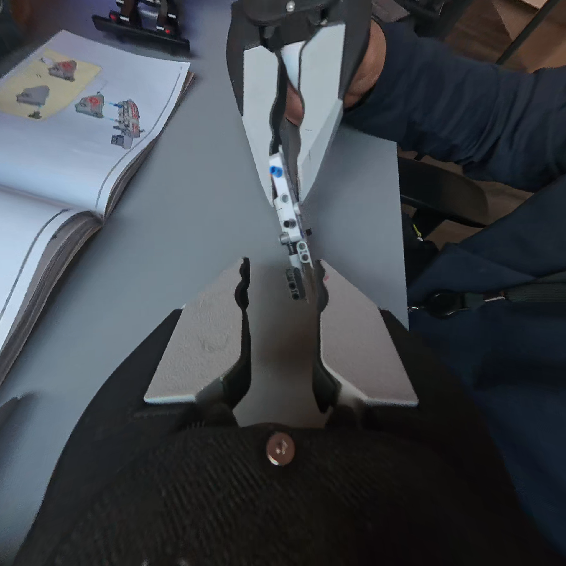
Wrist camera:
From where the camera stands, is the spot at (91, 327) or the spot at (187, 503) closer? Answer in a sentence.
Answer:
It looks like the spot at (187, 503) is nearer.
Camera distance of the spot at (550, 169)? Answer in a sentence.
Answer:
It's about 27.7 cm away.
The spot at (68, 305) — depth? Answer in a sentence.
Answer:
It's 14.2 cm away.
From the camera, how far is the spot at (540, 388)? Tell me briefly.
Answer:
Looks like 17.2 cm.
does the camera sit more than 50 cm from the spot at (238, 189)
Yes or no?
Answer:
No
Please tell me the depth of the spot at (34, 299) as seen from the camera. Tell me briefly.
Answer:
Depth: 12.8 cm.
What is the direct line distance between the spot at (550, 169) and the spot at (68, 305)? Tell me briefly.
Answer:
Somewhere around 48.3 cm.
